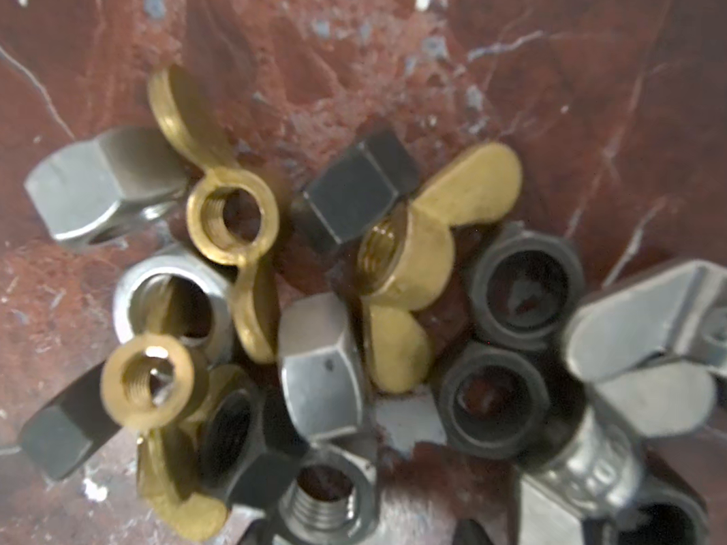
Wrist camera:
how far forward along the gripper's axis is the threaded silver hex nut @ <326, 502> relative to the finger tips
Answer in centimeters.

approximately 0.9 cm

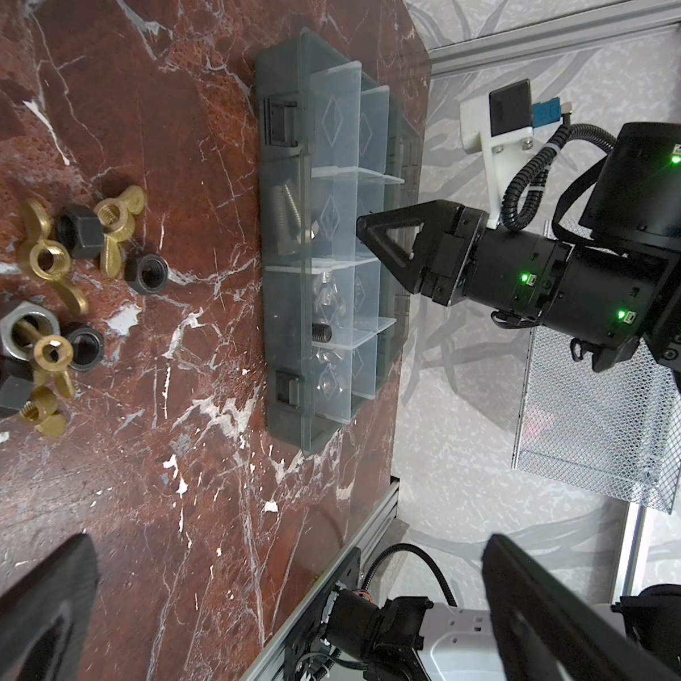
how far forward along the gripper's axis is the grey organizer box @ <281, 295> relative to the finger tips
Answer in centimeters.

approximately 22.7 cm

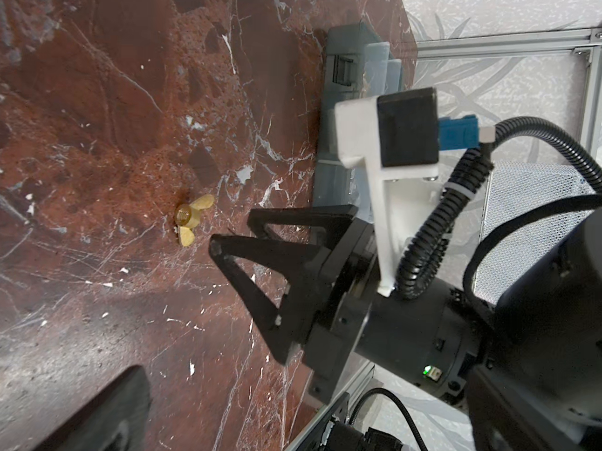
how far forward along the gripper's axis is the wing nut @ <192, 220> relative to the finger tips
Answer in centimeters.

approximately 12.8 cm

